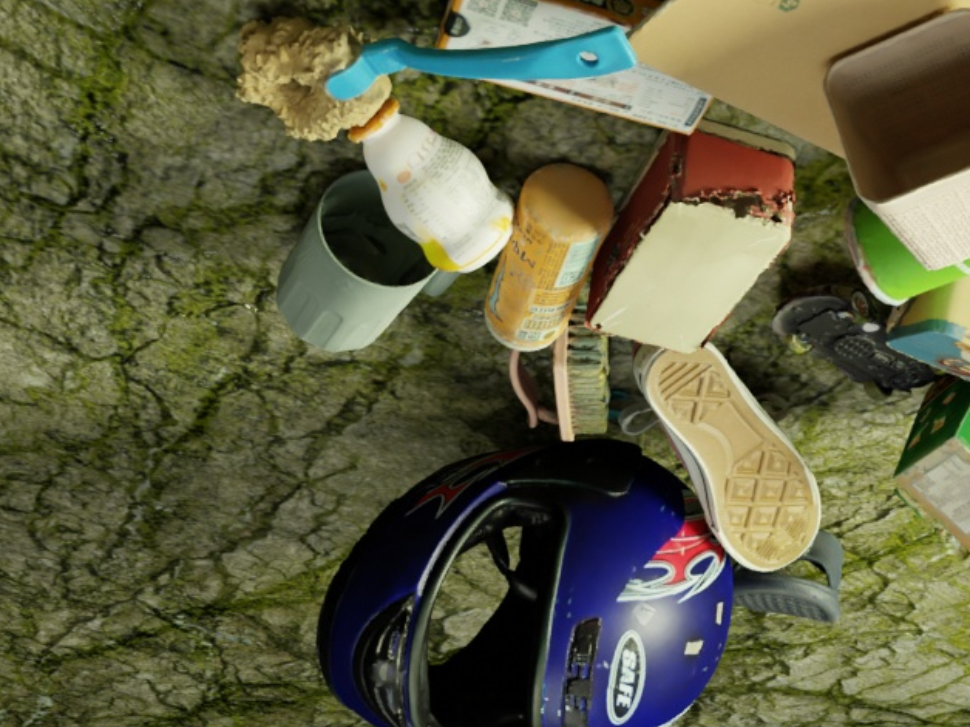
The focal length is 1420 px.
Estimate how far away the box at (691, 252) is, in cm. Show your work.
Opposite edges: (747, 133), (642, 344)
Actual size across the view ≈ 14.7 cm
Size in pixels = √((747 − 642)² + (344 − 133)²) = 236 px
Depth = focal length × actual size ÷ size in pixels = 1420 × 14.7 ÷ 236 = 88.4 cm
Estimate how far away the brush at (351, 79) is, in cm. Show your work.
Opposite edges: (240, 56), (635, 67)
Actual size across the view ≈ 20.6 cm
Size in pixels = √((635 − 240)² + (67 − 56)²) = 395 px
Depth = focal length × actual size ÷ size in pixels = 1420 × 20.6 ÷ 395 = 74.1 cm
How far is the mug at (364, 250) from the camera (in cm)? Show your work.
Opposite edges: (287, 326), (391, 222)
Actual size across the view ≈ 9.5 cm
Size in pixels = √((391 − 287)² + (326 − 222)²) = 147 px
Depth = focal length × actual size ÷ size in pixels = 1420 × 9.5 ÷ 147 = 91.8 cm
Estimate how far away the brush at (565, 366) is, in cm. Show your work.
Opposite edges: (584, 292), (584, 436)
Actual size across the view ≈ 10.5 cm
Size in pixels = 436 − 292 = 144 px
Depth = focal length × actual size ÷ size in pixels = 1420 × 10.5 ÷ 144 = 103.5 cm
